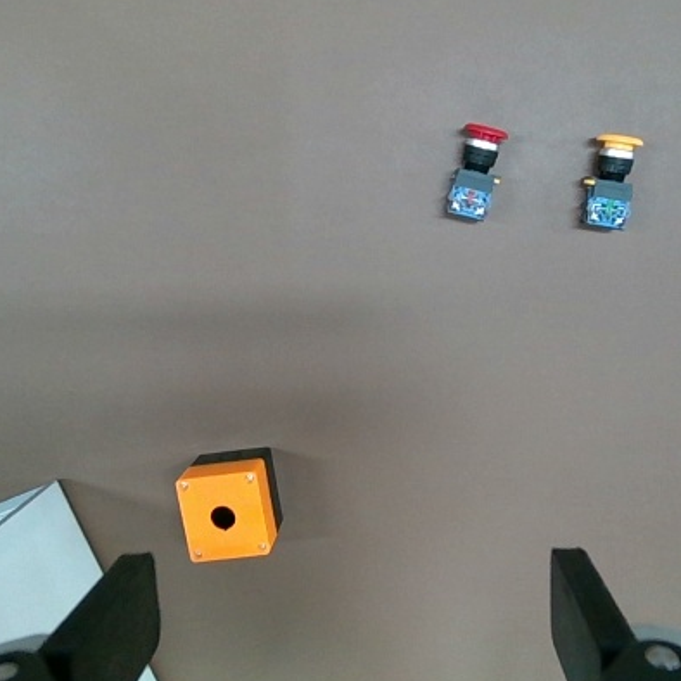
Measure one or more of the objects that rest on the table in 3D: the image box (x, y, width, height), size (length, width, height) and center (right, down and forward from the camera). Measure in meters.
- small blue electronic component: [446, 123, 62, 98], [0.078, 0.036, 0.028], [0.114, -0.143, 0.562] m

